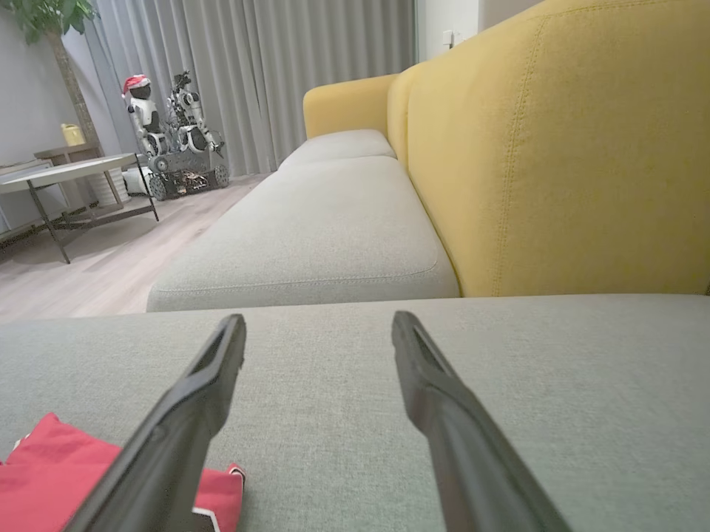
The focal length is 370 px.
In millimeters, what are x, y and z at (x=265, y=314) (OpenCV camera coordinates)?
(-108, 59, 432)

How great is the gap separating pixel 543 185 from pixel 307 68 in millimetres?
3443

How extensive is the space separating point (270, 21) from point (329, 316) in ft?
12.01

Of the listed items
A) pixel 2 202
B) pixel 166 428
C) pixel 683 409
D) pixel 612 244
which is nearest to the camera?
pixel 166 428

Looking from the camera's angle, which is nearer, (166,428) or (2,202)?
(166,428)

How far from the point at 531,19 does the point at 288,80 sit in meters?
3.40

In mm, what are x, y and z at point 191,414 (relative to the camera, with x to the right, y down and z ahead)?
(-34, 31, 71)

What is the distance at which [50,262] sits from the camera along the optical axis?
6.097 ft

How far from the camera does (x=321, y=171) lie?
51.45 inches

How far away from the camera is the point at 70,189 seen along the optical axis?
9.238 feet

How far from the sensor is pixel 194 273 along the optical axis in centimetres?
63.5

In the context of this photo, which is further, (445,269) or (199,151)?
(199,151)

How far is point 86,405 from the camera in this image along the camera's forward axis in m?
0.29

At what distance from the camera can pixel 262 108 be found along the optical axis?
3.53 meters

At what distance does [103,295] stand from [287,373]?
1475 mm

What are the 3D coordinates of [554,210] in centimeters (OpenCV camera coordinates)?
(24.2, -6.7, 47.9)

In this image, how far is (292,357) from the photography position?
1.092ft

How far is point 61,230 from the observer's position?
95.35 inches

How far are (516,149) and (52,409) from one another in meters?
0.56

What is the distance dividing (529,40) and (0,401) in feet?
2.24

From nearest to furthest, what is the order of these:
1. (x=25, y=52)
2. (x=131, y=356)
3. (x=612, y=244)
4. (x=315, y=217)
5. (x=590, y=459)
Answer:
(x=590, y=459)
(x=131, y=356)
(x=612, y=244)
(x=315, y=217)
(x=25, y=52)

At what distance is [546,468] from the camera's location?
0.724 ft

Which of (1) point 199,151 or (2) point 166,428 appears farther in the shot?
(1) point 199,151
